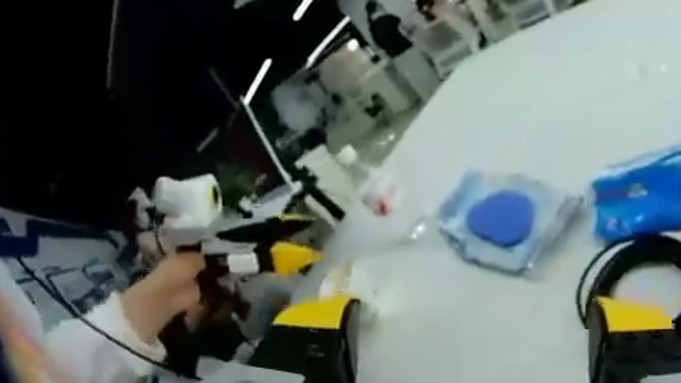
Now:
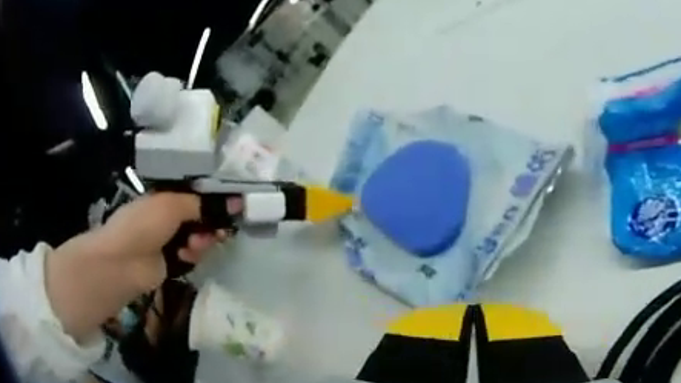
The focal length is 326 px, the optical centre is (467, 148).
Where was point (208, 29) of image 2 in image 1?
[269, 61]
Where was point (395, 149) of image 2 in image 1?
[488, 193]
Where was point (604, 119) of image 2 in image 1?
[595, 184]
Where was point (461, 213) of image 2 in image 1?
[529, 226]
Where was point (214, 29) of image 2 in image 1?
[275, 62]
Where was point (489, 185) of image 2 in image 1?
[543, 213]
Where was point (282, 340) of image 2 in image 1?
[387, 307]
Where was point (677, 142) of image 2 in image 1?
[627, 195]
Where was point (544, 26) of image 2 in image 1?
[580, 131]
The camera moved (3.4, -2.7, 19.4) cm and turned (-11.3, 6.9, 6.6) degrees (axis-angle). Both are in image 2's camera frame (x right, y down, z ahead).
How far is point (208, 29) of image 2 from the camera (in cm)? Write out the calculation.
In image 1: (269, 61)
Lens distortion: too large to triangulate
Depth by eye ≈ 380.7 cm
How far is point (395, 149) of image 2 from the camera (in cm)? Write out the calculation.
In image 1: (488, 193)
Lens distortion: small
With the camera's turn undone = (488, 193) rotated by (11.3, -6.9, -6.6) degrees = (450, 128)
Disparity in x = 450 - 395 = 55 px
Pixels from centre = 450 - 467 = -17 px
Depth = (focal length × move right - pixels from centre × move ahead) / disparity = (326 × 3.4 - (-17) × 19.4) / 55 = (1108.4 - (-329.8)) / 55 = 1438.2 / 55 = 26.1 cm
